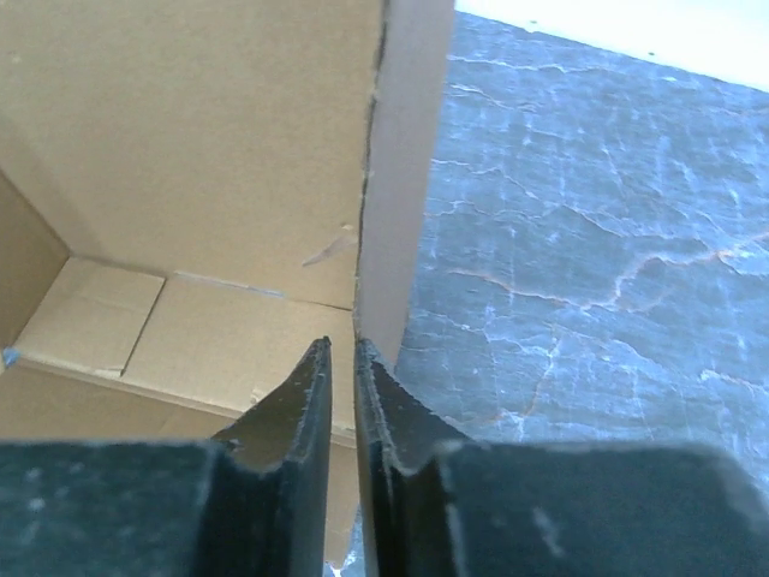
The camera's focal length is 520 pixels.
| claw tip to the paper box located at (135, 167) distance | 11.0 centimetres |
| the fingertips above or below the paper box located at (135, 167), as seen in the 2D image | below |
